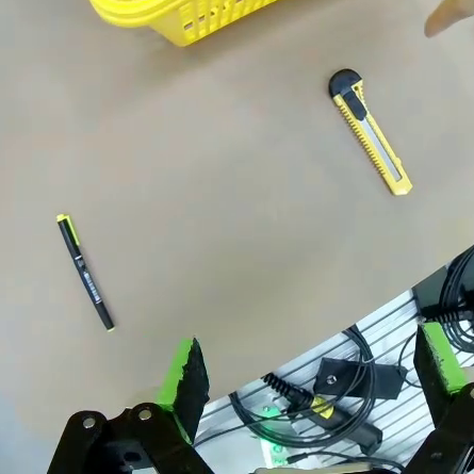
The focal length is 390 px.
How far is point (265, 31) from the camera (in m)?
0.362
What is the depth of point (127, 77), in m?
0.349
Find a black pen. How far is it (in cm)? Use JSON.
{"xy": [85, 272], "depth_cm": 36.4}
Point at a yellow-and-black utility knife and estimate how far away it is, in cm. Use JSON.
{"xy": [371, 146], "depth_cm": 38.5}
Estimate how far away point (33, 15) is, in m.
0.321
